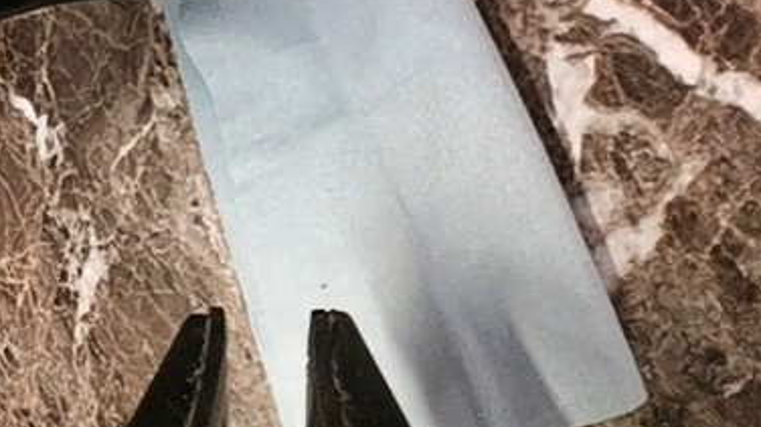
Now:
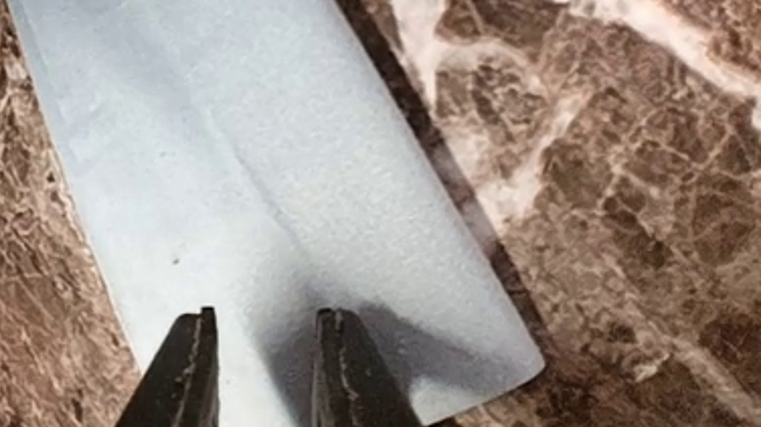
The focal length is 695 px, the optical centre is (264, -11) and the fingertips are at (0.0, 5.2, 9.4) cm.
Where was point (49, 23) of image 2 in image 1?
[217, 55]
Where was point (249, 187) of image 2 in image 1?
[406, 228]
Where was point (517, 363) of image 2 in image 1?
[622, 382]
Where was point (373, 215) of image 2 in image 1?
[512, 254]
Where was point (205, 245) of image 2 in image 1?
[356, 275]
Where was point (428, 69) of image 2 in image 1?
[575, 131]
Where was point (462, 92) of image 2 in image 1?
[603, 152]
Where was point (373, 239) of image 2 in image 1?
[508, 275]
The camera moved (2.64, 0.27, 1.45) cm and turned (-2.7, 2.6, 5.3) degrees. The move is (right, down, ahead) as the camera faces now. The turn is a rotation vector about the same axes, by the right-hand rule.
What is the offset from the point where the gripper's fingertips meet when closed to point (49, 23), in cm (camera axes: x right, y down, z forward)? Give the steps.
Same point in image 1: (217, 55)
Lens distortion: small
Without the rotation = (217, 55) rotated by (2.7, -2.6, -5.3) degrees = (190, 28)
Disparity in x = 190 − 49 = 141 px
Pixels from centre = 190 − 264 = -74 px
Depth = (focal length × move right − pixels from centre × move ahead) ÷ disparity = (695 × 2.64 − (-74) × 1.45) ÷ 141 = (1834.8 − (-107.3)) ÷ 141 = 1942.1 ÷ 141 = 13.8 cm
Right of the camera = (x − centre x) × depth ÷ focal length = (49 − 264) × 13.8 ÷ 695 = -4.3 cm
Down from the camera = (y − centre y) × depth ÷ focal length = (23 − (-11)) × 13.8 ÷ 695 = 0.7 cm
Offset = (right, down, depth) − fingertips = (-4.3, 0.7, 13.8) − (0.0, 5.2, 9.4) = (-4.3, -4.5, 4.4) cm
Is that point where the fingertips would close? no
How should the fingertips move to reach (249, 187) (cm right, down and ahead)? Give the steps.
Same point in image 1: (406, 228)
Lens distortion: large, but it has little effect on this depth
Without the rotation = (406, 228) rotated by (2.7, -2.6, -5.3) degrees = (391, 178)
Disparity in x = 391 − 249 = 142 px
Pixels from centre = 391 − 264 = 127 px
Depth = (focal length × move right − pixels from centre × move ahead) ÷ disparity = (695 × 2.64 − 127 × 1.45) ÷ 142 = (1834.8 − 184.15) ÷ 142 = 1650.65 ÷ 142 = 11.6 cm
Right of the camera = (x − centre x) × depth ÷ focal length = (249 − 264) × 11.6 ÷ 695 = -0.3 cm
Down from the camera = (y − centre y) × depth ÷ focal length = (187 − (-11)) × 11.6 ÷ 695 = 3.3 cm
Offset = (right, down, depth) − fingertips = (-0.3, 3.3, 11.6) − (0.0, 5.2, 9.4) = (-0.3, -1.9, 2.2) cm
Is that point where the fingertips would close? no
